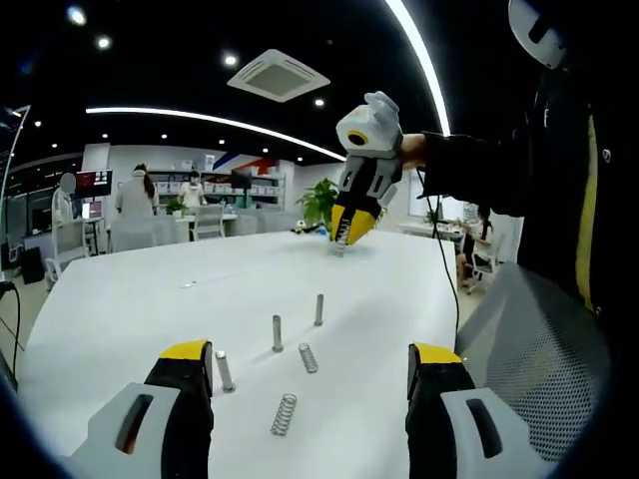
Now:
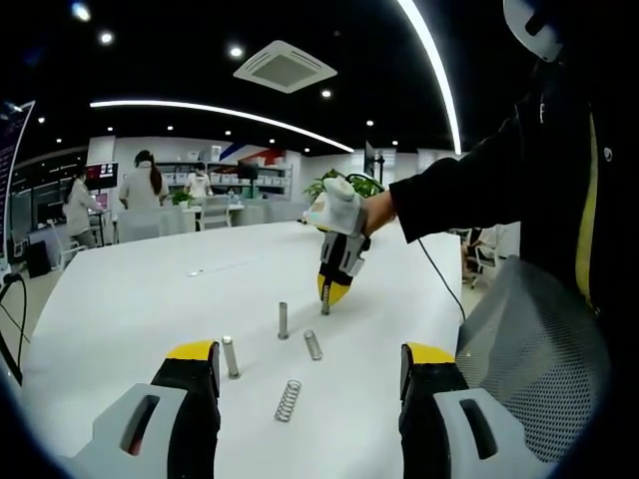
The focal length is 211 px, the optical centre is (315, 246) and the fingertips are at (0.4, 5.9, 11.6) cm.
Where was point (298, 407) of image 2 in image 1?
[294, 420]
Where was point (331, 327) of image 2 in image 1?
[326, 339]
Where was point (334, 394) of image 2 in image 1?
[331, 407]
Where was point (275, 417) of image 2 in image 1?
[271, 431]
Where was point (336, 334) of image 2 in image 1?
[332, 346]
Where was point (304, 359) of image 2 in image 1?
[299, 372]
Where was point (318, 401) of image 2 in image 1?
[315, 415]
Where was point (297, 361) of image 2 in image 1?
[292, 375]
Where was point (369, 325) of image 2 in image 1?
[366, 335]
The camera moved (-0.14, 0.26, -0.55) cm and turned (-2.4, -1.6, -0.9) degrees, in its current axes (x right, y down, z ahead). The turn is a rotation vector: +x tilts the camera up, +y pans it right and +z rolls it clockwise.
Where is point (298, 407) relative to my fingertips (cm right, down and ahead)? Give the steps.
Same point in image 1: (294, 420)
Lens distortion: too large to triangulate
Depth ≈ 17.4 cm
Right of the camera ≈ -1.8 cm
Down from the camera ≈ 16.8 cm
Offset = (right, down, depth) - fingertips = (-1.8, 16.8, 17.4) - (0.4, 5.9, 11.6) = (-2.2, 10.9, 5.8) cm
If I closed now, would that point be between the fingertips? no
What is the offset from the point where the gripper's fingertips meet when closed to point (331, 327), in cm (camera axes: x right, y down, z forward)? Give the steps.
Same point in image 1: (326, 339)
Lens distortion: small
With the camera's turn undone = (326, 339) rotated by (2.4, 1.6, 0.9) degrees = (330, 329)
Shift in y = 329 - 327 = 2 px, too small to triangulate
Depth ≈ 32.7 cm
Right of the camera ≈ 2.8 cm
Down from the camera ≈ 13.2 cm
Offset = (right, down, depth) - fingertips = (2.8, 13.2, 32.7) - (0.4, 5.9, 11.6) = (2.4, 7.3, 21.1) cm
If I closed now, would that point be between the fingertips? no
